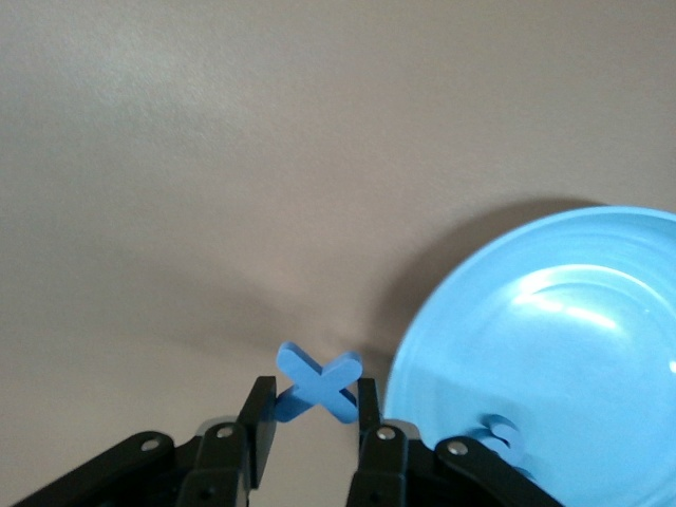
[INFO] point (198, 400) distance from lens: 21.4 cm.
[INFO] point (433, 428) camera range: 21.2 cm.
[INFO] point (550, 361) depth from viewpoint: 21.2 cm.
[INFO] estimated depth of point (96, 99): 19.1 cm.
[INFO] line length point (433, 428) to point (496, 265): 9.1 cm.
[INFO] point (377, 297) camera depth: 20.8 cm.
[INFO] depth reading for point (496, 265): 19.2 cm.
